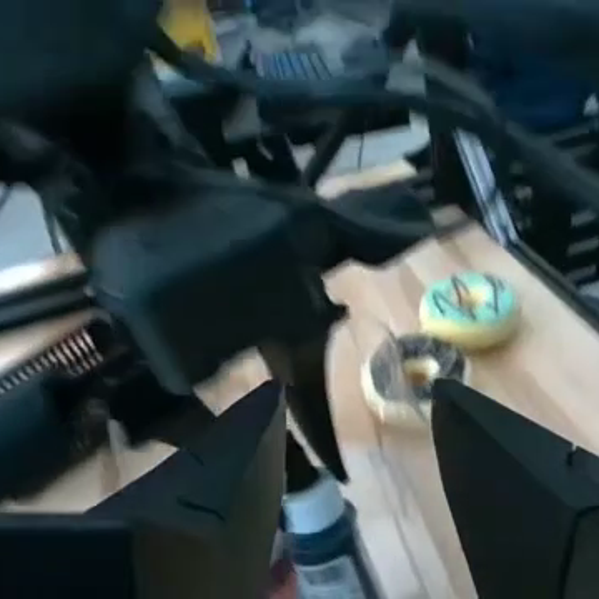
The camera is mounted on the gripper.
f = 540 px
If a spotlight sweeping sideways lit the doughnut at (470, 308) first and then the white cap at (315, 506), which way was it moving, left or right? left
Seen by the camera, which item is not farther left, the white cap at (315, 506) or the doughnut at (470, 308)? the doughnut
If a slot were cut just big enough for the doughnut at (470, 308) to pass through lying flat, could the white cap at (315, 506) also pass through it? yes
